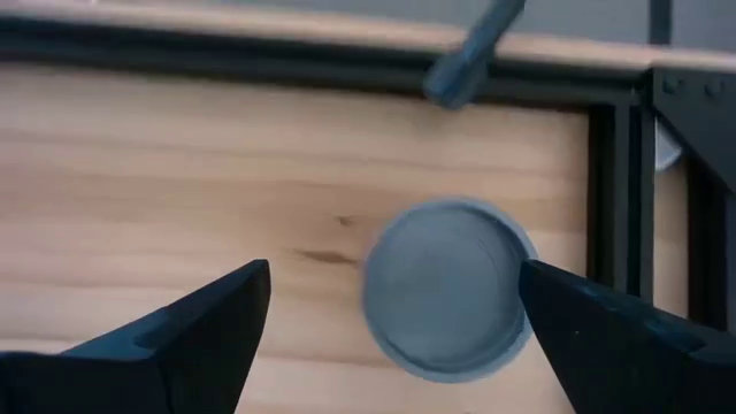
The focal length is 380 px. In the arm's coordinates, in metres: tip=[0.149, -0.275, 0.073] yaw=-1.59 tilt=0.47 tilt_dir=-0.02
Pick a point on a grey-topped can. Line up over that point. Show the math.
Grey-topped can: pixel (447, 289)
Spot straight below the gripper: (391, 267)
Offset right in the image ≈ 0.021 m
Offset up in the image ≈ -0.008 m
Image right, in the arm's axes = (cos(yaw), sin(yaw)) = (cos(-1.59), sin(-1.59)) = (-0.019, -1.000)
Image up, in the arm's axes = (-sin(yaw), cos(yaw)) = (1.000, -0.019)
Move = offset right × image right + offset up × image up = 0.021 × (-0.019, -1.000) + (-0.008) × (1.000, -0.019) = (-0.008, -0.021) m
Target = tip + move = (0.149, -0.275) + (-0.008, -0.021) = (0.141, -0.296) m
Length of the move = √((-0.008)² + (-0.021)²) = 0.022 m
Lined up already (within 0.02 m)? 0.022 ≥ 0.02, so no
